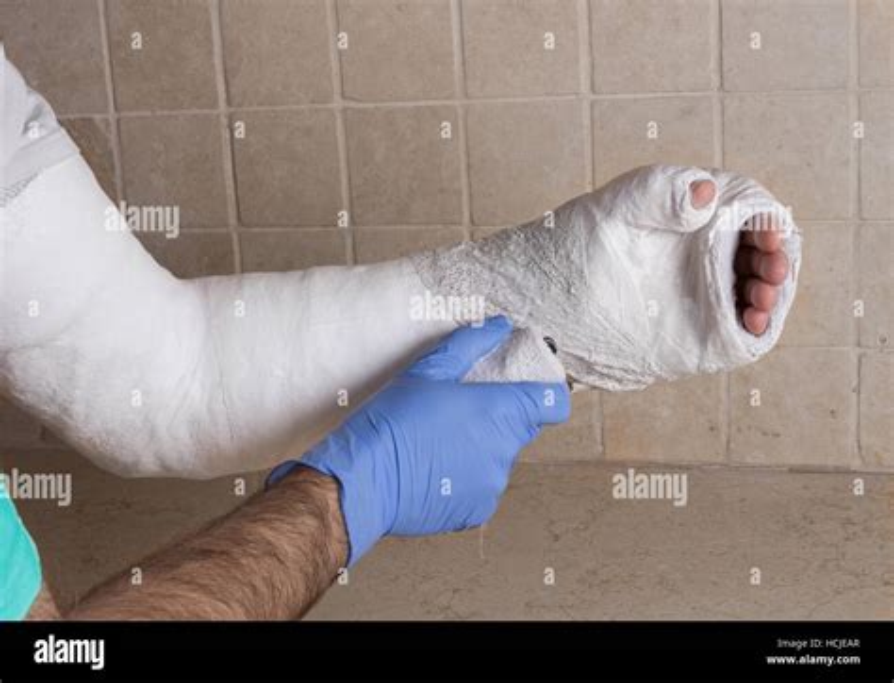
When you look at this picture and think about how far things are from the camera, which would you say is nearer, the blue latex glove or pixel (762, 123)?
=> blue latex glove
From the camera, how far is pixel (664, 91) in metres? Digits only.
=> 1.49
Please determine how far apart pixel (455, 499) and the blue latex glove near (434, 442) are. Measure in metres. Digits only.
=> 0.04
How much distance separates the camera from pixel (455, 499) in metres? Digits only.
=> 1.12
